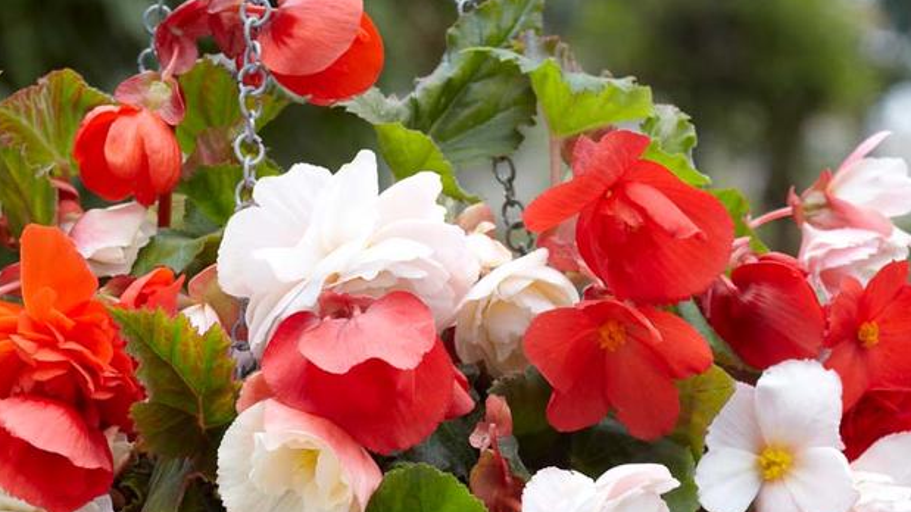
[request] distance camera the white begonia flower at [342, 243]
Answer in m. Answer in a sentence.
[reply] The camera is separated from the white begonia flower at [342, 243] by 1.438 m.
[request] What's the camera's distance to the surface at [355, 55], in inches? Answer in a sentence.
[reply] From where the picture was taken, the surface at [355, 55] is about 61.8 in away.
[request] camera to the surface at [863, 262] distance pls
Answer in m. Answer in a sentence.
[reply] Relative to the camera, the surface at [863, 262] sits at a depth of 1.608 m.
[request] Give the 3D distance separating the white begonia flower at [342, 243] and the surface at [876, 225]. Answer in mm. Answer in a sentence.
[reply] The 3D distance between the white begonia flower at [342, 243] and the surface at [876, 225] comes to 331 mm.
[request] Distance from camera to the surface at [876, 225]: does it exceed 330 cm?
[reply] No.
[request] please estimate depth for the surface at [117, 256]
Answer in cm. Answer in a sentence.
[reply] From where the picture was taken, the surface at [117, 256] is about 162.2 cm away.
